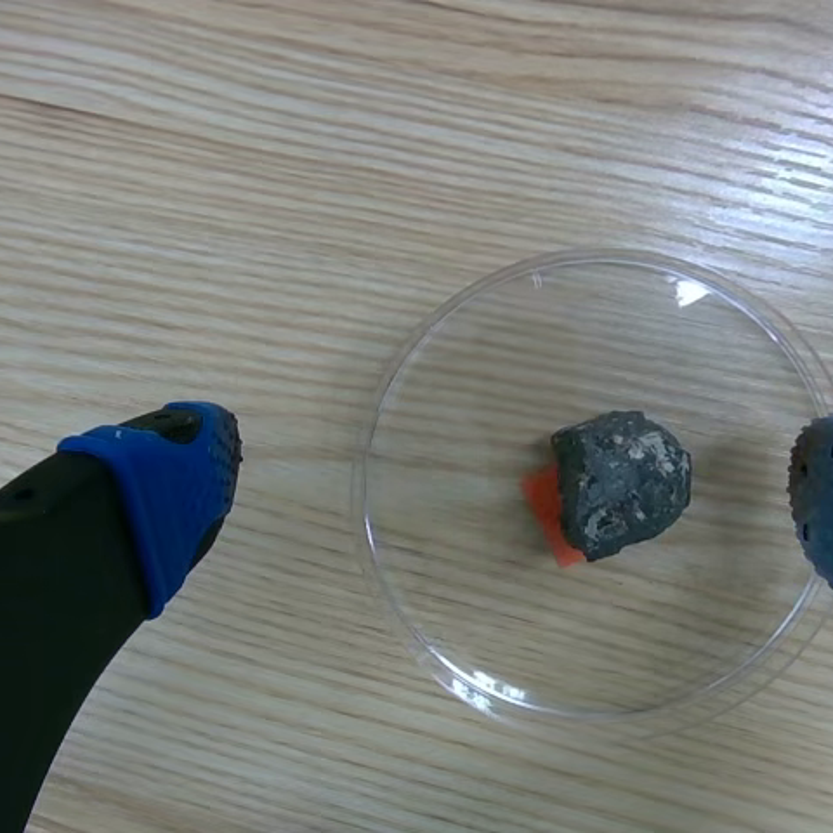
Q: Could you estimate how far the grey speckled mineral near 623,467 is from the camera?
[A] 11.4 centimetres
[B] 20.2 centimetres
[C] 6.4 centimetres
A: [A]
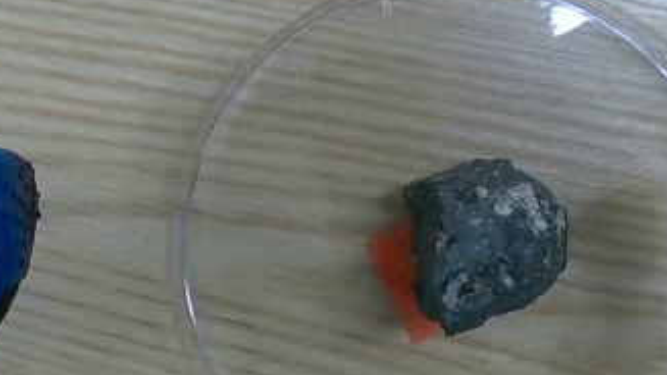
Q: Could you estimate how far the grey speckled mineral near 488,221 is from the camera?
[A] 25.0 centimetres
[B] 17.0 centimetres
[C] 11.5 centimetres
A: [C]
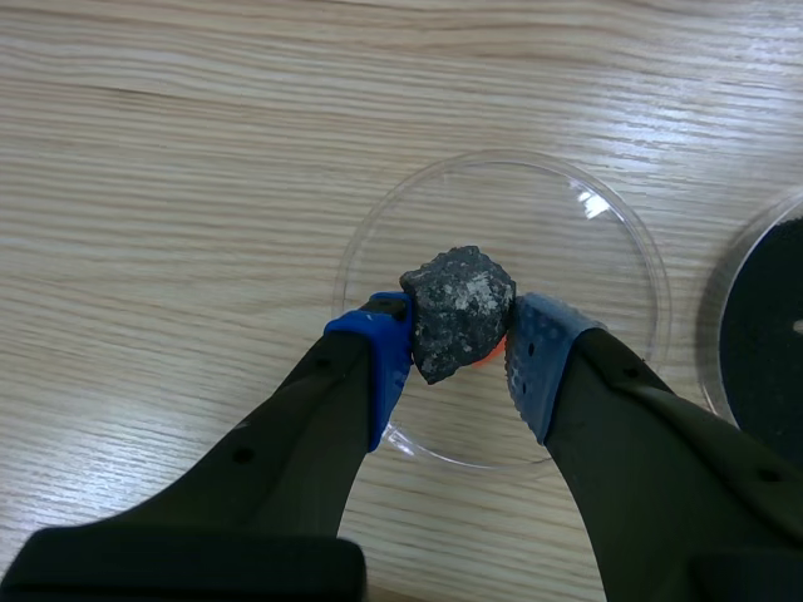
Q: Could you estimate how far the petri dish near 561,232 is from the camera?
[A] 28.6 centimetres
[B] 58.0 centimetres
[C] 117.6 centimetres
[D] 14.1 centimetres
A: [D]
